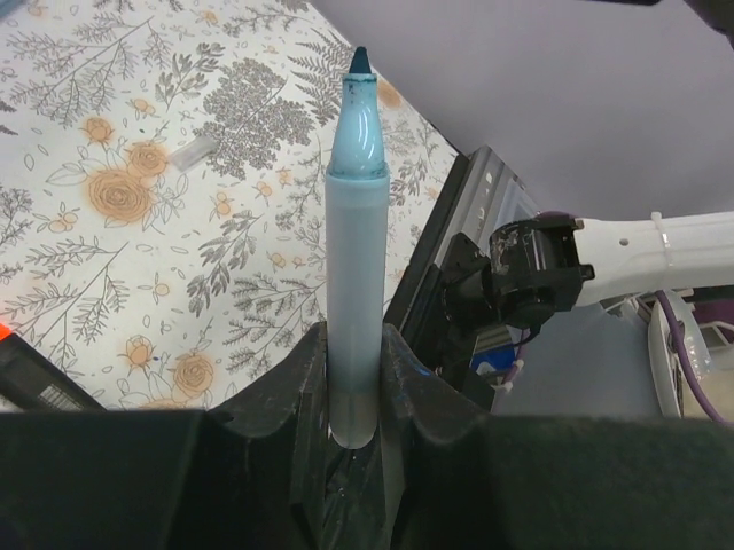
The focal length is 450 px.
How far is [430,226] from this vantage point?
0.522m

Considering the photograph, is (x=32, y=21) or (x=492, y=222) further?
(x=492, y=222)

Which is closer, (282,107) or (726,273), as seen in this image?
(726,273)

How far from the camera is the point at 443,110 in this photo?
0.627m

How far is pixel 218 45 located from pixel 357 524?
44.6 centimetres

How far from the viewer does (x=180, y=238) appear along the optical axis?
1.118 ft

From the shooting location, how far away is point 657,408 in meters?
0.676

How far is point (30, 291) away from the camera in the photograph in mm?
272

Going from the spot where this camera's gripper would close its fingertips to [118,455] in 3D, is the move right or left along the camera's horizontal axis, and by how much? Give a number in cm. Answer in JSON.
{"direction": "left", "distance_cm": 1.6}

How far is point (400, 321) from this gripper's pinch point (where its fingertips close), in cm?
29.6

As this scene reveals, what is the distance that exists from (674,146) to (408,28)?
1.205 feet

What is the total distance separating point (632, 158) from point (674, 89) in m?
0.097

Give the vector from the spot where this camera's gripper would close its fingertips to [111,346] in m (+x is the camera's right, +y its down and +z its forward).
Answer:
(-0.157, 0.025, 0.138)

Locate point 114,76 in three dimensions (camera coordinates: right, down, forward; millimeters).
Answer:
(-196, -163, 358)

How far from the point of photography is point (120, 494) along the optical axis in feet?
0.099

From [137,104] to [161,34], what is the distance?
87 millimetres

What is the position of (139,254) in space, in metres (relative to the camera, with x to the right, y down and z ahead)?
(-0.156, -0.017, 0.319)

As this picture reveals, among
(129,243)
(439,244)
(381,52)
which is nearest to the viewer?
(129,243)

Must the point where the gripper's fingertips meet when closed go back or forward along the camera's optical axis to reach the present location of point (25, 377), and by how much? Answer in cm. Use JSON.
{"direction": "forward", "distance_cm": 9.5}

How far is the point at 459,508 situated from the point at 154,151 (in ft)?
1.242

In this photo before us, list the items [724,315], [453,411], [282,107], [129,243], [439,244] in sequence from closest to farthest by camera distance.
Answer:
[453,411], [129,243], [282,107], [439,244], [724,315]

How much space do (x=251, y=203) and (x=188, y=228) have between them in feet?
0.207

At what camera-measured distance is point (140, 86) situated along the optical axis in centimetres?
36.8

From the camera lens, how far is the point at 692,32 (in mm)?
473

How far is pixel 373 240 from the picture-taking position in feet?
0.334

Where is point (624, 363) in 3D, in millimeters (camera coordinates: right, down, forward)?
(401, 127, 670)
